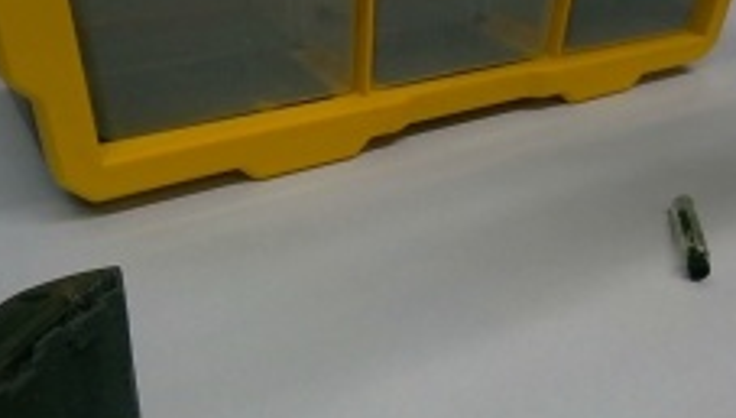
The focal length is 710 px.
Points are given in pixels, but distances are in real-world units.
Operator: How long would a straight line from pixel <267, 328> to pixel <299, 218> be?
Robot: 6.7 centimeters.
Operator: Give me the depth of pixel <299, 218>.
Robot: 29.1 centimeters.
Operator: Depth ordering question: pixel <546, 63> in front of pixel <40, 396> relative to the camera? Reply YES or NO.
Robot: NO.
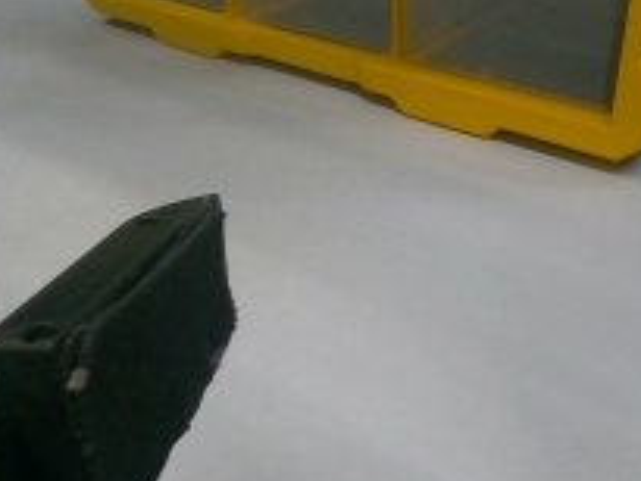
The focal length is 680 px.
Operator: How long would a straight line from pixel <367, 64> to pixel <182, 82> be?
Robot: 11.4 centimeters.
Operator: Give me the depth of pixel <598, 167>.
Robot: 29.6 centimeters.
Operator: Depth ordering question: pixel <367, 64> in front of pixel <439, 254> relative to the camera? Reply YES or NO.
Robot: NO.
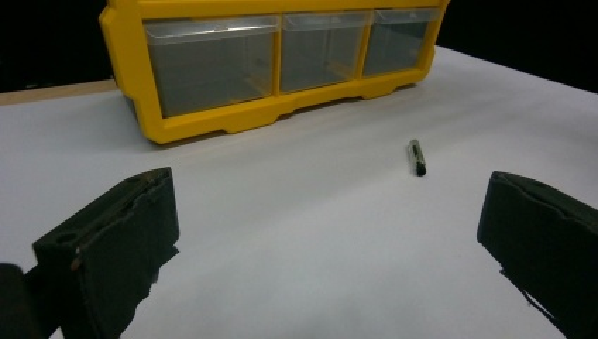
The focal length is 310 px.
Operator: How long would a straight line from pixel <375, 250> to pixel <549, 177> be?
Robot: 21.5 centimeters.
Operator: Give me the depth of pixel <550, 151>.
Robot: 33.1 centimeters.
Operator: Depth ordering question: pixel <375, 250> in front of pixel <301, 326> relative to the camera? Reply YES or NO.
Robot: NO.
